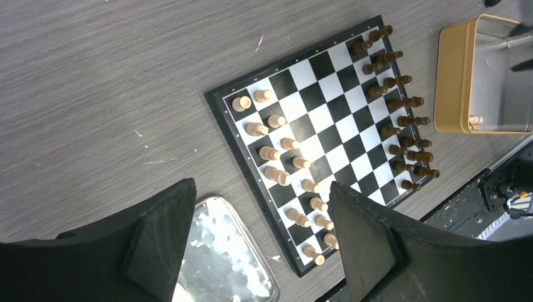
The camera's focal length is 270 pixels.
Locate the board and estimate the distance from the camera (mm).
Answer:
(327, 126), 377 mm
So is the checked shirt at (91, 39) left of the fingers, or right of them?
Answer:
not in the image
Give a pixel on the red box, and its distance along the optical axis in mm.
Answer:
can't see any red box
